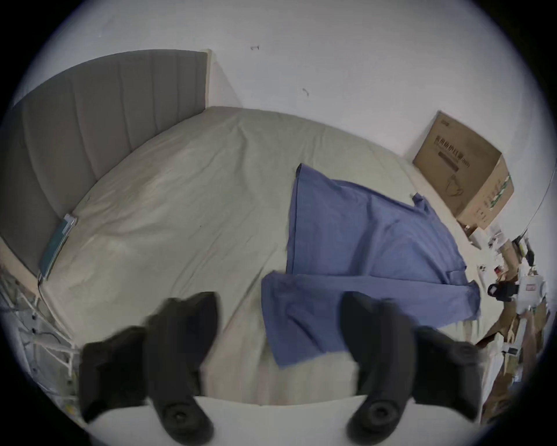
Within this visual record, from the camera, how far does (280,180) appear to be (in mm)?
357

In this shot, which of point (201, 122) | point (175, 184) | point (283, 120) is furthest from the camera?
point (283, 120)

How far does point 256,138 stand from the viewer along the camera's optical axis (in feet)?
1.630

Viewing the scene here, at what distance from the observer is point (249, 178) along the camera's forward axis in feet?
1.130

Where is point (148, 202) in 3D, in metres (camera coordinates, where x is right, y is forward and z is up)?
(-0.251, 0.251, 0.041)

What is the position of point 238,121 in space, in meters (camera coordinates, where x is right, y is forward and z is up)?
(-0.172, 0.606, 0.437)

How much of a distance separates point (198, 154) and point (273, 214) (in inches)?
10.99

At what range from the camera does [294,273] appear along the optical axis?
0.733ft

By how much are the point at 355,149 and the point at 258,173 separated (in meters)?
0.530

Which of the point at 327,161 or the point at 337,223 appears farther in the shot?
the point at 327,161

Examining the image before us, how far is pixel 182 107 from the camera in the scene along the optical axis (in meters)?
0.547

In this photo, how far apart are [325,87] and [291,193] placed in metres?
0.826

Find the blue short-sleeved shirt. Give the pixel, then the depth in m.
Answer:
[361, 248], 0.275 m

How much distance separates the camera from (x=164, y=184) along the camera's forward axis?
0.290 metres

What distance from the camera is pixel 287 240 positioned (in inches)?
10.20

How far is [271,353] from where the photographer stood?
15.1cm

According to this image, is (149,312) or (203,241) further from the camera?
(203,241)

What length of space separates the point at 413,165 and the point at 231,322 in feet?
4.391
